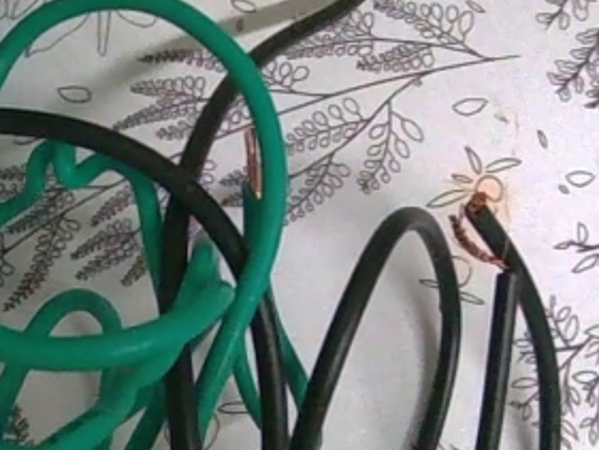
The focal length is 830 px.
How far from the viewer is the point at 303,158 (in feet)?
0.472

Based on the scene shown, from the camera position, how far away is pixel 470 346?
0.472ft

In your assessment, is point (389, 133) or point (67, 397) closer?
point (67, 397)

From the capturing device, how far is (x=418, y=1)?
0.516 feet

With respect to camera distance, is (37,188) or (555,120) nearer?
(37,188)

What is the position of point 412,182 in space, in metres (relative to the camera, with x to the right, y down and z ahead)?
(0.019, -0.007, 0.148)

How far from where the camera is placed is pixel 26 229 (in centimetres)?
12.8

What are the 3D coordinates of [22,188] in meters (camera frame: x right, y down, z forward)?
(-0.045, -0.006, 0.129)

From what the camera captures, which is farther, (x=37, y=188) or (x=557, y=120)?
(x=557, y=120)

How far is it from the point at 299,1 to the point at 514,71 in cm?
4.2

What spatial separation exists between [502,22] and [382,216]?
0.046 metres

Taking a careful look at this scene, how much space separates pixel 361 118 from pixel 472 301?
0.037 metres

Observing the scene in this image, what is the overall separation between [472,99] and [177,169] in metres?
0.077

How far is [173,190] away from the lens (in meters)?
0.094

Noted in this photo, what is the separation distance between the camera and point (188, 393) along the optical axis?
8.6 cm

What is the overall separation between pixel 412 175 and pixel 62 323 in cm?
6.5

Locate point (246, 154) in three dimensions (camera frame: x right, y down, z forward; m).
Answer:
(-0.009, -0.012, 0.138)

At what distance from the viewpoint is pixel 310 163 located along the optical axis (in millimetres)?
144

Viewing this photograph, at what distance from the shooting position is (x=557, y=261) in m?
0.152

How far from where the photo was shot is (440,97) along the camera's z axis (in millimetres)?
154
